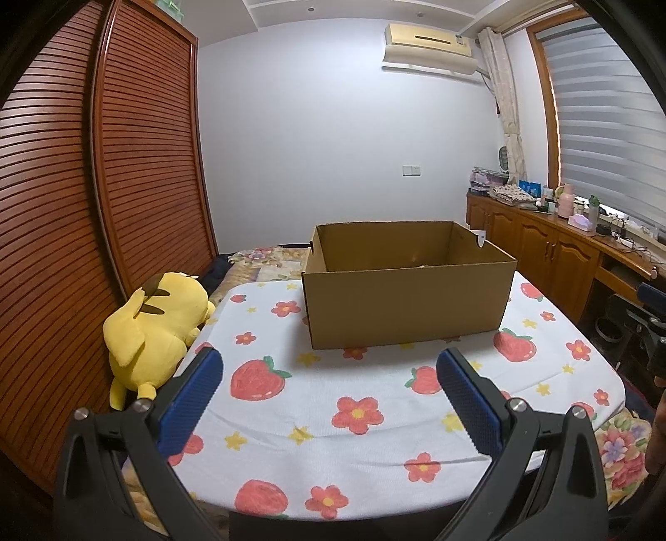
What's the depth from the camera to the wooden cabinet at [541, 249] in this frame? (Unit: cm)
About 124.4 cm.

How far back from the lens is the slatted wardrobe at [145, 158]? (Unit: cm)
About 68.7 cm.

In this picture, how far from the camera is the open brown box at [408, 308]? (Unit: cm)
About 32.5 cm.

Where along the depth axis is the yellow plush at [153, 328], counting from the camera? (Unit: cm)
About 55.8 cm.

